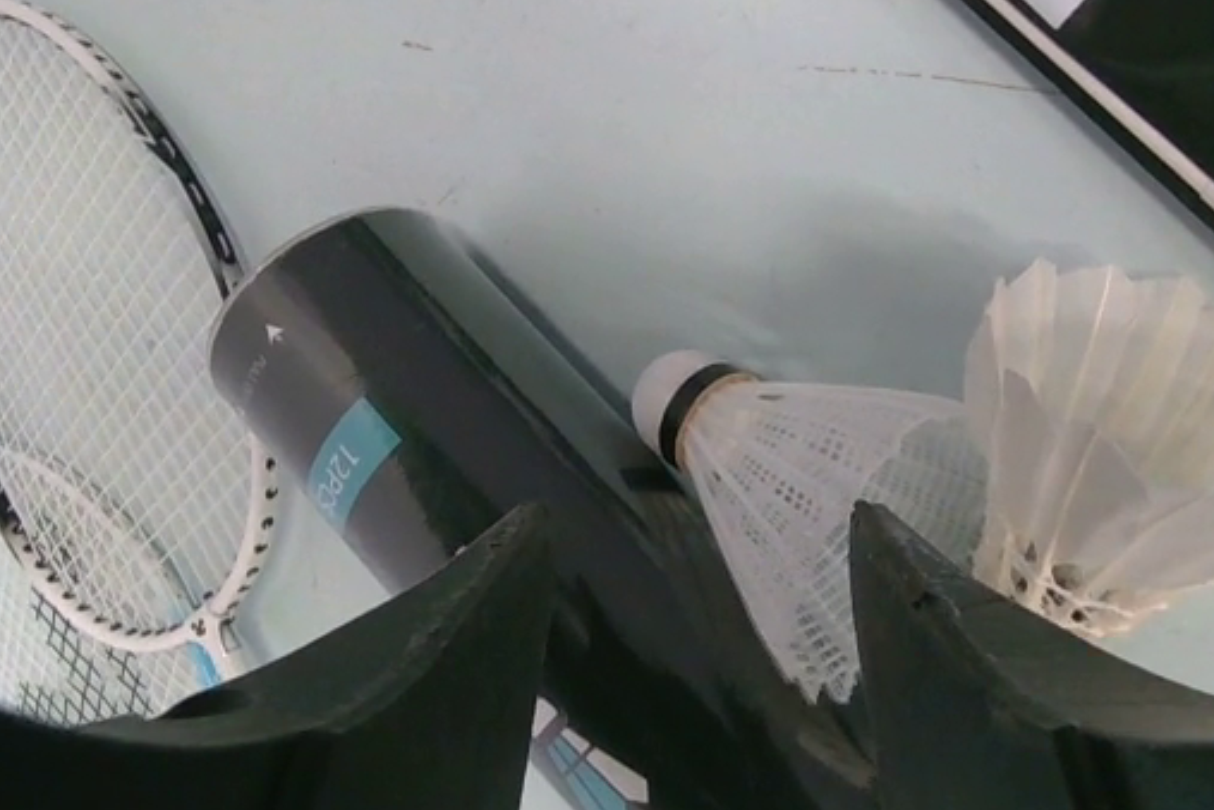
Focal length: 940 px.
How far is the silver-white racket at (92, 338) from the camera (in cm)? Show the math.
Actual size ≈ 22.6 cm
Edge pixels: (38, 11), (144, 652)
Apparent size = √((144 - 38)² + (652 - 11)²) = 650 px
Distance = focal length × actual size / apparent size = 940 × 22.6 / 650 = 32.7 cm
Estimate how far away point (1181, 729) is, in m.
0.06
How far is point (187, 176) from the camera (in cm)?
29.3
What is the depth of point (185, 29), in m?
0.28
